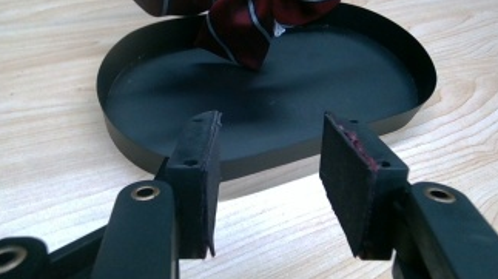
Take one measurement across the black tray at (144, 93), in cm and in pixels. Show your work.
Real size ≈ 29.1 cm
Opposite edges: (102, 108), (436, 78)
Size in pixels = √((436 − 102)² + (108 − 78)²) = 335 px
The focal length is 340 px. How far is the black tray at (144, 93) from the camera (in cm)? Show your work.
Distance from the camera = focal length × real size ÷ size in pixels = 340 × 29.1 ÷ 335 = 29.5 cm
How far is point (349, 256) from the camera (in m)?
0.215
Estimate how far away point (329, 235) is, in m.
0.223
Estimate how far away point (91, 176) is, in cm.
22.7
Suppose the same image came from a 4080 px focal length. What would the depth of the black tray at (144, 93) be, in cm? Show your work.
Distance from the camera = focal length × real size ÷ size in pixels = 4080 × 29.1 ÷ 335 = 354.4 cm
